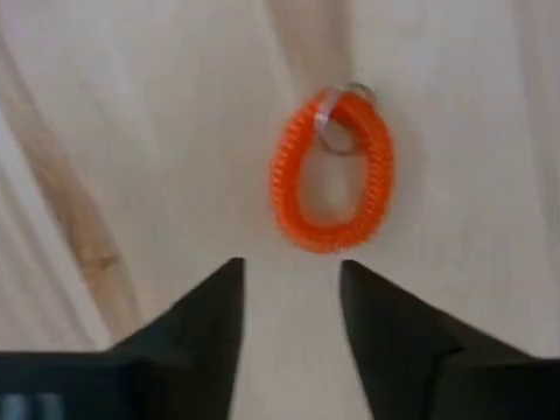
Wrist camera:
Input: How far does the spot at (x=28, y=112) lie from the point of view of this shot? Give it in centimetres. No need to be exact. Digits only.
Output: 13
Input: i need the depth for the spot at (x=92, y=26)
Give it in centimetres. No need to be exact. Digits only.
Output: 12
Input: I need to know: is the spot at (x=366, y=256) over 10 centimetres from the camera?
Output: Yes
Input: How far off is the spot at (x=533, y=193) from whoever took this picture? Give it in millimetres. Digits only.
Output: 160
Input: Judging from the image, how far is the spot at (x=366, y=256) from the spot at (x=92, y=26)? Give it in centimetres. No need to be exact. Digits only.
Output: 13
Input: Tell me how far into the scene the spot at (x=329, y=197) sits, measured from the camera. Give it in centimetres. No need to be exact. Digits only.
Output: 14
